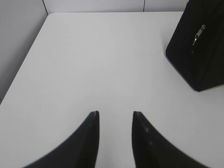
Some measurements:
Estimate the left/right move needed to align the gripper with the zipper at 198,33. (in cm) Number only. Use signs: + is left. -17.7
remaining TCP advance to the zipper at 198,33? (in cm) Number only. 27.0
